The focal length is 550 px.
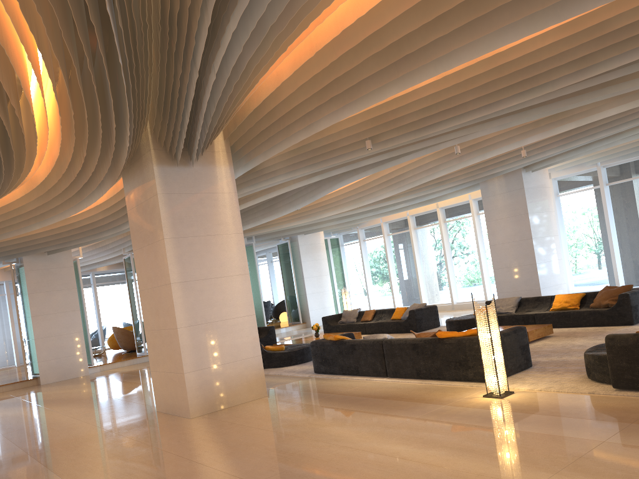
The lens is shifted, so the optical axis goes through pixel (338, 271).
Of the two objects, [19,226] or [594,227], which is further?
[594,227]

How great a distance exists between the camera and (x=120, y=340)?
19119 millimetres

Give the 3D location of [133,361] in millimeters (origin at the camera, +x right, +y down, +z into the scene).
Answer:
(-6263, 2745, 16870)

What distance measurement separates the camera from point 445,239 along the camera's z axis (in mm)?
18731

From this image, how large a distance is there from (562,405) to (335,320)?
36.7 feet

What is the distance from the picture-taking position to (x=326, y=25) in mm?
5494

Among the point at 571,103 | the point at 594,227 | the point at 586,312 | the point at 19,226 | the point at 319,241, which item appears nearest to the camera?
the point at 571,103

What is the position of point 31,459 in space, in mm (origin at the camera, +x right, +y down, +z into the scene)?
(-3689, 2258, 6646)

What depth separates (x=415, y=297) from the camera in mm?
20238

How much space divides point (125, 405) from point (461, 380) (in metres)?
5.82

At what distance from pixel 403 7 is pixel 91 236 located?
1123 cm

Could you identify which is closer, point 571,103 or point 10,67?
point 10,67

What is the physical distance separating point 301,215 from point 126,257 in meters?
5.84

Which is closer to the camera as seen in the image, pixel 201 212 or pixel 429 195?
pixel 201 212

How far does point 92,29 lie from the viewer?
262 inches

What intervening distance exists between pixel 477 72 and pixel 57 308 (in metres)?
13.3

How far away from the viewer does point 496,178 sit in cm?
1406

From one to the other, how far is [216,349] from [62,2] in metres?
4.77

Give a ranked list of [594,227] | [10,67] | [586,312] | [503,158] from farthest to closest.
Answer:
[594,227], [503,158], [586,312], [10,67]

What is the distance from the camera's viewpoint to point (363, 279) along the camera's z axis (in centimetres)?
2229

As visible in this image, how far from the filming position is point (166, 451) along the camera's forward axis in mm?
6062

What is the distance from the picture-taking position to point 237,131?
26.4 ft

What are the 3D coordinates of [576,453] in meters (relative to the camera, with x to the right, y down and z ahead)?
(1.80, 1.37, 4.17)
